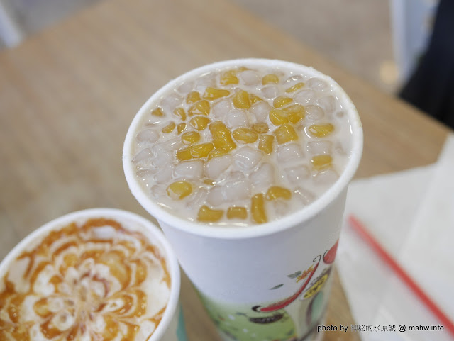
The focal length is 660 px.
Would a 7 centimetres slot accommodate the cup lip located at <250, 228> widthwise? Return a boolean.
False
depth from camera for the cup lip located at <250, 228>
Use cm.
Approx. 25.3 centimetres.
